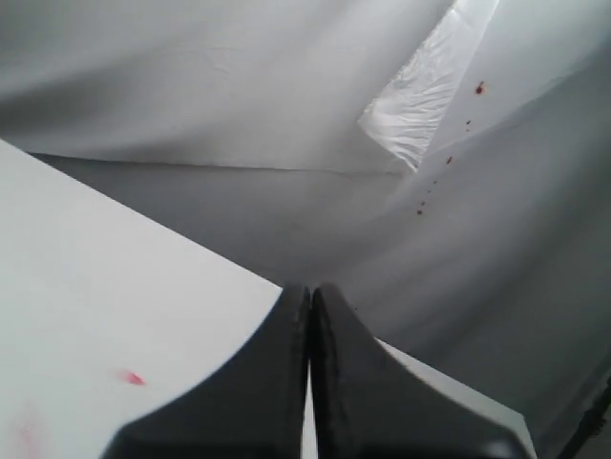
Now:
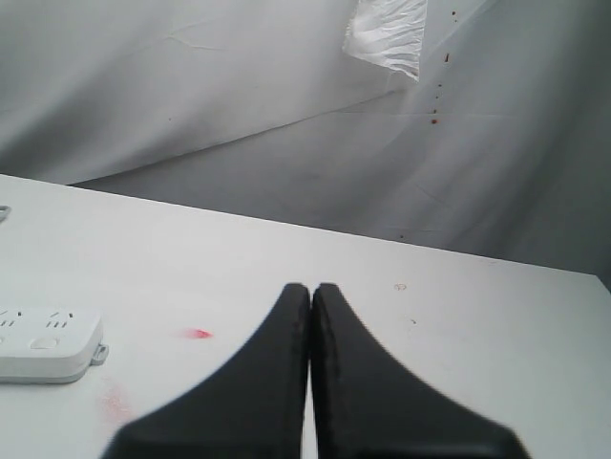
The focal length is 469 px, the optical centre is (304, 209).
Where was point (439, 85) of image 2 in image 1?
[435, 182]
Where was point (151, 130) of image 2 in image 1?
[151, 132]
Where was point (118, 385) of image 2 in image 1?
[37, 415]
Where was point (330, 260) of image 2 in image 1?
hidden
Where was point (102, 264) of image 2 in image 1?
[60, 267]
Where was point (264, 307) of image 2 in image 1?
[206, 363]
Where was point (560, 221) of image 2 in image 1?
[507, 342]
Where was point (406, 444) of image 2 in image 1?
on the gripper
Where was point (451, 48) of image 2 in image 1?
[455, 153]
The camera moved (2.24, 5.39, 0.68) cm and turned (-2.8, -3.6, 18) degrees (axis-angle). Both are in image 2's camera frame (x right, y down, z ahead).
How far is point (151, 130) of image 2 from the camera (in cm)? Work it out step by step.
Match in image 1: (151, 132)
Lens distortion: small
Corrected for the turn = (151, 132) rotated by (2.8, 3.6, -18) degrees = (162, 156)
Disparity in y = 156 - 130 = 26 px
Pixels from centre = 156 - 209 = -53 px
Depth = (focal length × move down - pixels from centre × move ahead) / disparity = (469 × 5.39 - (-53) × 0.68) / 26 = (2527.91 - (-36.04)) / 26 = 2563.95 / 26 = 98.6 cm
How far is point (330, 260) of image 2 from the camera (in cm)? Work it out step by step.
Match in image 1: hidden, so can't triangulate
Depth by eye ≈ 64.0 cm
